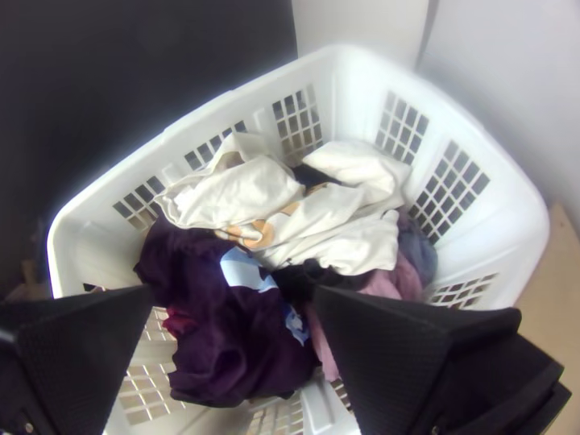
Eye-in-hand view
- How far is the dark purple garment from where the picture was taken? No need to be exact. Don't use digits.
- twenty-nine centimetres
- How far are pixel [151, 352] and pixel [255, 118] from each other? No need to be exact. Don't use digits.
- thirty-seven centimetres
